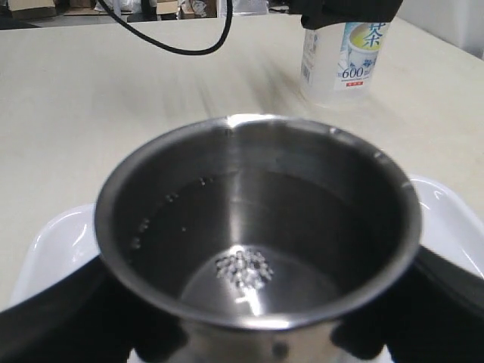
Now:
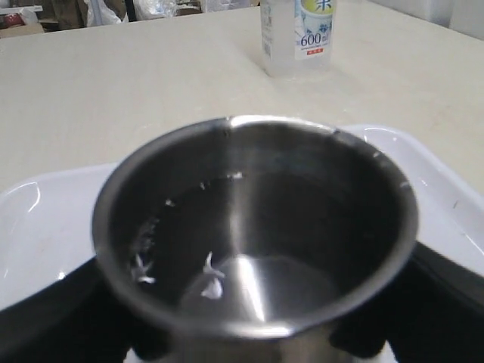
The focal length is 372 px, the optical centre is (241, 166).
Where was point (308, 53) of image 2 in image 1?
[347, 85]
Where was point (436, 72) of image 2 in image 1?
[472, 114]
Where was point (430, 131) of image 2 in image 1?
[468, 184]
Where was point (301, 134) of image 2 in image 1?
moved
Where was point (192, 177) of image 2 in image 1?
moved
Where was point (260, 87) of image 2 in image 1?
[296, 113]
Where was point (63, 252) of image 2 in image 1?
hidden
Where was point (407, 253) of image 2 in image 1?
on the gripper
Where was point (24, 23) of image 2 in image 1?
out of view
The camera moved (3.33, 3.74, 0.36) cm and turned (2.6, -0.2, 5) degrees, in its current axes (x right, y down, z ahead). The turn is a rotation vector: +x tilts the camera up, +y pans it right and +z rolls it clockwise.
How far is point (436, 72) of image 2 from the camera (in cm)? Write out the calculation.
Same point in image 1: (472, 114)
Lens distortion: small
With the camera's turn undone = (472, 114) rotated by (-2.6, 0.2, -5) degrees = (468, 111)
Parallax in y = 111 - 72 = 39 px
Pixels from centre = 111 - 166 = -55 px
Depth = (focal length * move down - pixels from centre * move ahead) / parallax = (372 * 3.74 - (-55) * 0.36) / 39 = (1391.28 - (-19.8)) / 39 = 1411.08 / 39 = 36.2 cm
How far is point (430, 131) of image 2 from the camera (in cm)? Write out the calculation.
Same point in image 1: (468, 184)
Lens distortion: small
With the camera's turn undone = (468, 184) rotated by (-2.6, 0.2, -5) degrees = (472, 181)
Parallax in y = 181 - 131 = 50 px
Pixels from centre = 181 - 166 = 15 px
Depth = (focal length * move down - pixels from centre * move ahead) / parallax = (372 * 3.74 - 15 * 0.36) / 50 = (1391.28 - 5.4) / 50 = 1385.88 / 50 = 27.7 cm
